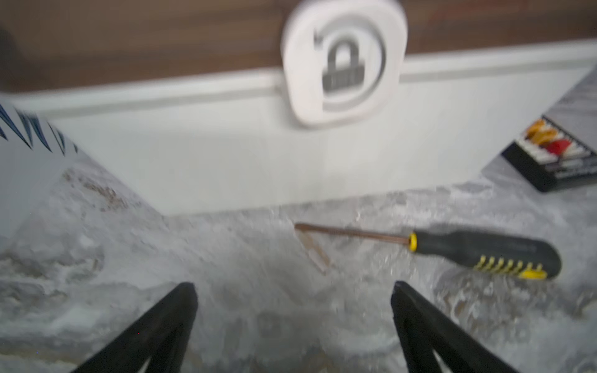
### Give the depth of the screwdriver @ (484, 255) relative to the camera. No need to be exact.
0.15 m.

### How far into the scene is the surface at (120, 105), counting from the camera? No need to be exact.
0.10 m.

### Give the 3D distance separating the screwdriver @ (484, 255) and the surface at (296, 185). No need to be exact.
0.15 m.

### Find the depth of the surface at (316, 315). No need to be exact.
0.16 m.

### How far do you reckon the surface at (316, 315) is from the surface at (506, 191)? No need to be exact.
0.22 m.

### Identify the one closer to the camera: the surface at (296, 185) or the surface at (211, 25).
The surface at (211, 25).

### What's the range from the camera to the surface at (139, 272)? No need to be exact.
0.18 m.

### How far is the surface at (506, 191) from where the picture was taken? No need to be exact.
0.21 m.

